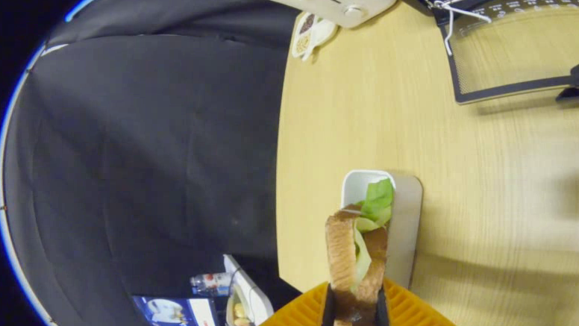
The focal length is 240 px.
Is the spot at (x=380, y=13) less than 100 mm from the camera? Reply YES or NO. NO
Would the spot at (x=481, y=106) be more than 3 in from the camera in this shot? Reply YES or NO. YES
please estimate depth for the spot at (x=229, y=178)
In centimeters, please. It's 80.8 cm away.
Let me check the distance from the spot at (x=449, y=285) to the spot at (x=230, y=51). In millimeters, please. I get 891 mm.
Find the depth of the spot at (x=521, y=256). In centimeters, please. About 10.7 cm from the camera.
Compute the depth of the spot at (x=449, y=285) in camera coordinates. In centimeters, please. 15.9 cm, roughly.
